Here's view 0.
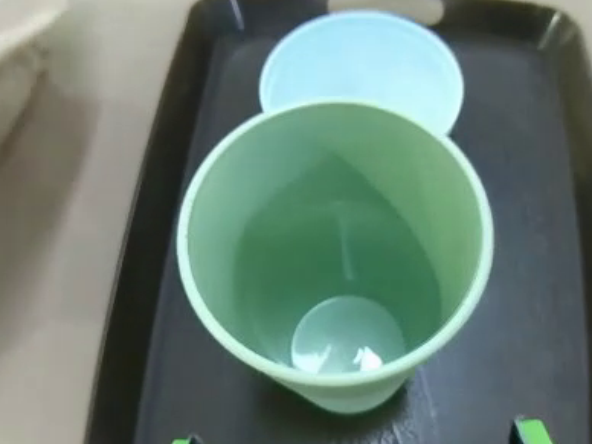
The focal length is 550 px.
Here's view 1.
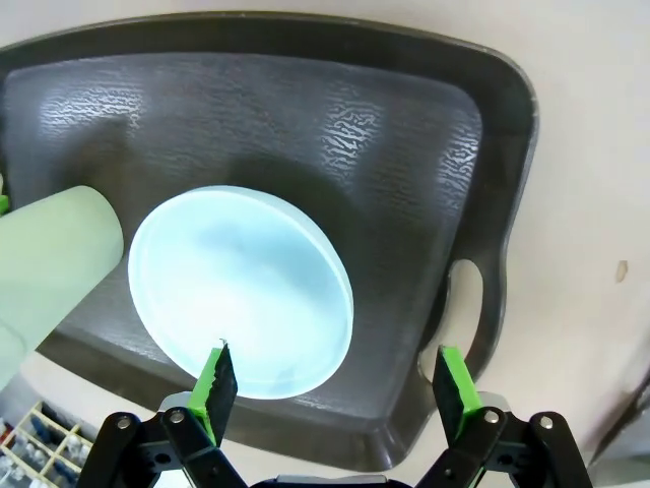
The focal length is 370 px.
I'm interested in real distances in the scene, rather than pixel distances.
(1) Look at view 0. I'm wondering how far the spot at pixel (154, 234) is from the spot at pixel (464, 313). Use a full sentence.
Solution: The direct distance between the spot at pixel (464, 313) and the spot at pixel (154, 234) works out to 23.3 cm.
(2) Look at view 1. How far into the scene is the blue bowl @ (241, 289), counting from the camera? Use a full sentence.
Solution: The distance between the lens and the blue bowl @ (241, 289) is 16.5 cm.
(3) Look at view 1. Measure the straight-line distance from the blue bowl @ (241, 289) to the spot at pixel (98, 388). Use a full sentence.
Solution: The blue bowl @ (241, 289) and the spot at pixel (98, 388) are 30.1 cm apart.
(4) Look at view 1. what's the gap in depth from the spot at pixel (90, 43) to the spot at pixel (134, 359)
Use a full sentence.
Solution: Relative to the camera, the spot at pixel (134, 359) is deeper than the spot at pixel (90, 43) by 11.9 cm.
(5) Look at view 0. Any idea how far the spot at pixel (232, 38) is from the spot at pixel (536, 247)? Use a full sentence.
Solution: Taking depth into account, the spot at pixel (232, 38) and the spot at pixel (536, 247) are 26.4 cm apart.
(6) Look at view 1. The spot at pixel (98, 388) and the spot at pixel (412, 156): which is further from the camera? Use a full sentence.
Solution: Of the pair the spot at pixel (98, 388) and the spot at pixel (412, 156), the one farther out is the spot at pixel (98, 388).
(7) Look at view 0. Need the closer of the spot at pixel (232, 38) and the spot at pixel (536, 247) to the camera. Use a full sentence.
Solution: Of the two, the spot at pixel (232, 38) and the spot at pixel (536, 247), the one nearest the camera is the spot at pixel (536, 247).
